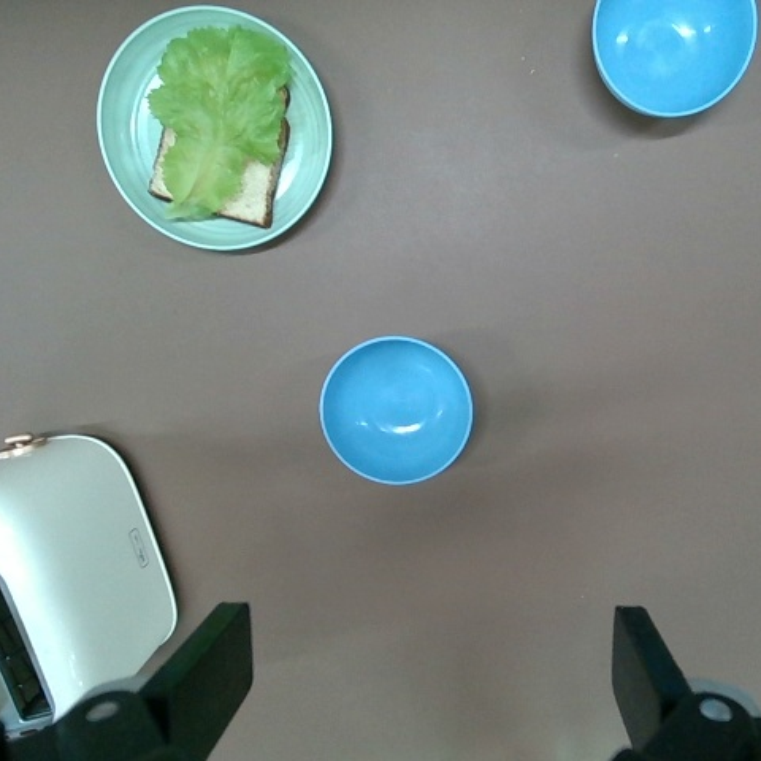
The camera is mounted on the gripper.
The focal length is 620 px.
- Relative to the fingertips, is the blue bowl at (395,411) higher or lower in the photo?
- Higher
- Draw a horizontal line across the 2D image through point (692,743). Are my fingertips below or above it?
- Above
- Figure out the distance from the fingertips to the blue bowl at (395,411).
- Approximately 433 mm
